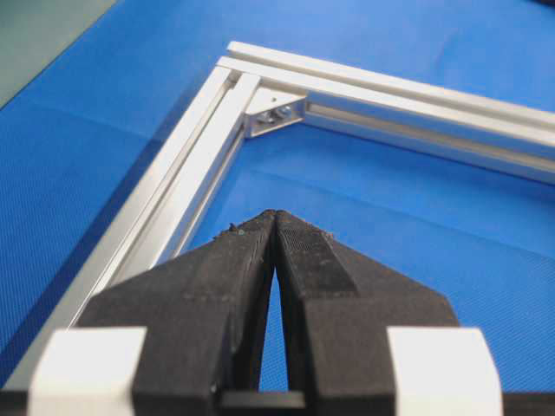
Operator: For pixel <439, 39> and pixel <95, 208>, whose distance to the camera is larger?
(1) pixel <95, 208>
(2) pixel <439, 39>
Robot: 2
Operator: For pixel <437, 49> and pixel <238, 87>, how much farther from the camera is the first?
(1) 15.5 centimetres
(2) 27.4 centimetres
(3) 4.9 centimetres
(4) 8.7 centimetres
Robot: 4
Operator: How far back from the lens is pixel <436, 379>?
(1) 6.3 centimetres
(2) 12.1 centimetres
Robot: 1
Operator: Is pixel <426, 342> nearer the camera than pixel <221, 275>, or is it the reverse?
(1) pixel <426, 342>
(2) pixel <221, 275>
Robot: 1
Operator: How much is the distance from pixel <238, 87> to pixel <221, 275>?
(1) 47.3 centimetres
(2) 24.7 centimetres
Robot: 2
